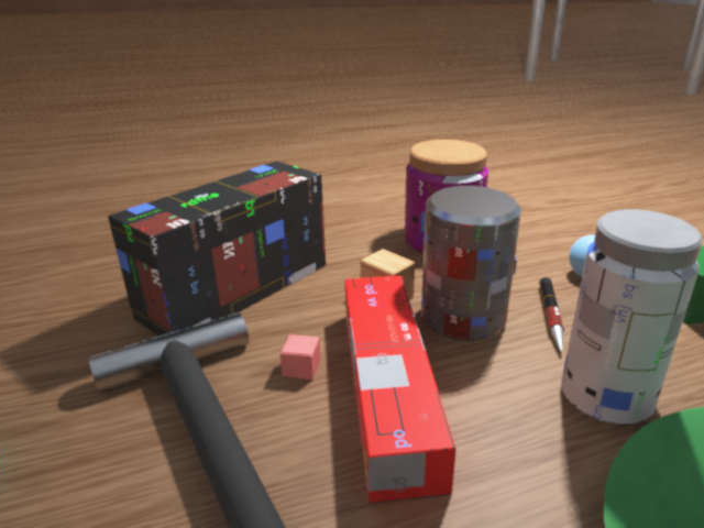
### What's the distance between the block at <300, 356> and the can at <469, 261> in m?
0.143 metres

### What's the distance between the hammer at <198, 409> and the box at <396, 395> in m?
0.125 metres

### What's the distance between the point at <305, 176> and the point at <403, 136> in m?
0.503 metres

